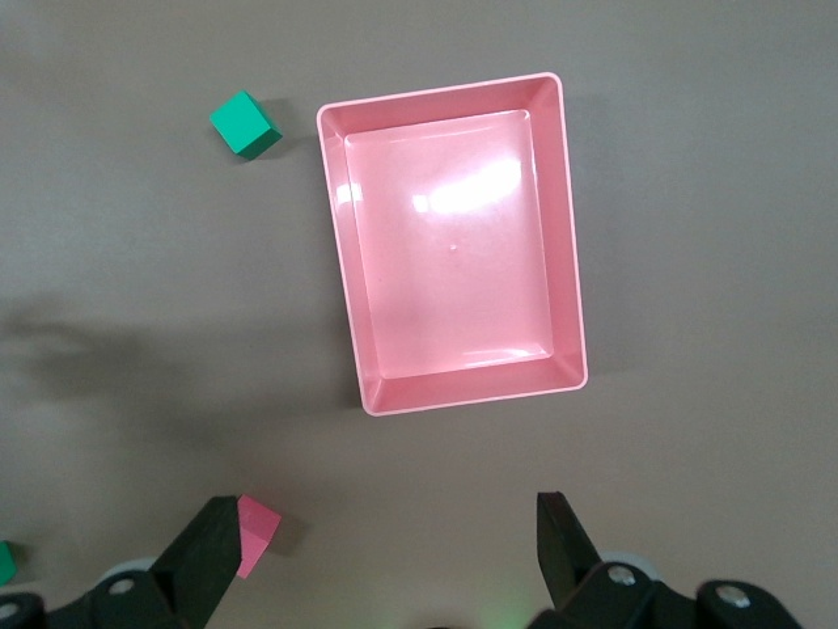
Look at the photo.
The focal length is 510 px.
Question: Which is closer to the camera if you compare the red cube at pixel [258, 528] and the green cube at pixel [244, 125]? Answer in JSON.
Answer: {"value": "green cube"}

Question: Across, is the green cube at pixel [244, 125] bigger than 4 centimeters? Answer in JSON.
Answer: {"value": true}

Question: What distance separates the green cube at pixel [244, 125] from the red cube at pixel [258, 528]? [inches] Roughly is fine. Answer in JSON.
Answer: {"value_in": 19}

